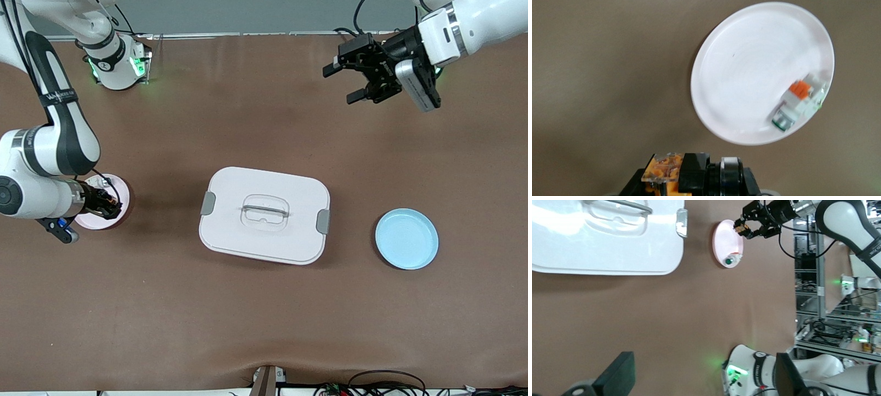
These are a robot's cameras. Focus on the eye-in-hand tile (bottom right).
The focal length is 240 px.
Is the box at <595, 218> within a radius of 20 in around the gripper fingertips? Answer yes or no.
yes
